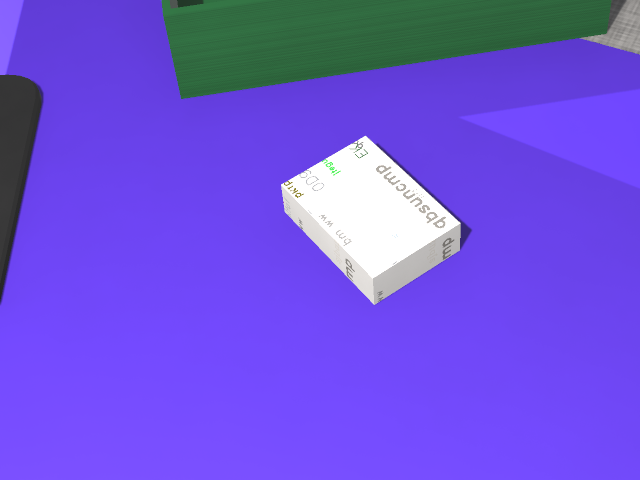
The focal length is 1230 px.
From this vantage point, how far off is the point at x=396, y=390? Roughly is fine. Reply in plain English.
About 0.69 meters.

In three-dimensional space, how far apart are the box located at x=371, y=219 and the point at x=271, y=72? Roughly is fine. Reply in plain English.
It's about 0.16 meters.

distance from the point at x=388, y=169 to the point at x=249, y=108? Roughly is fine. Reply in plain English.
About 0.13 meters.

